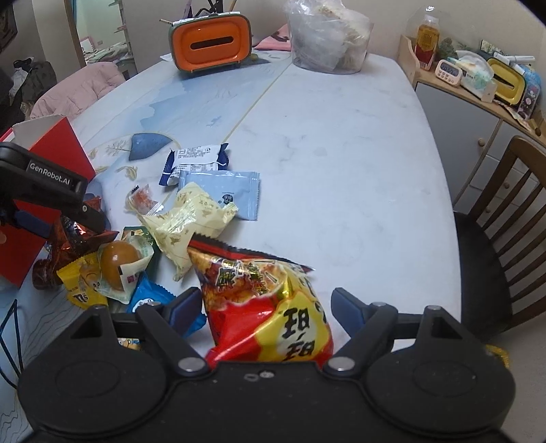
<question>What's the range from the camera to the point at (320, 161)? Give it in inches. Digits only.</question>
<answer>11.9</answer>
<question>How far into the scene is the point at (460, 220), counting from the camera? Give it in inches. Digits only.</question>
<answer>24.7</answer>
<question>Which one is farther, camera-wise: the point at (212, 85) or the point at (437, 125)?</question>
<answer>point at (437, 125)</answer>
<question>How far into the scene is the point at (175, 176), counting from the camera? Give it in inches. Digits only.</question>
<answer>10.7</answer>
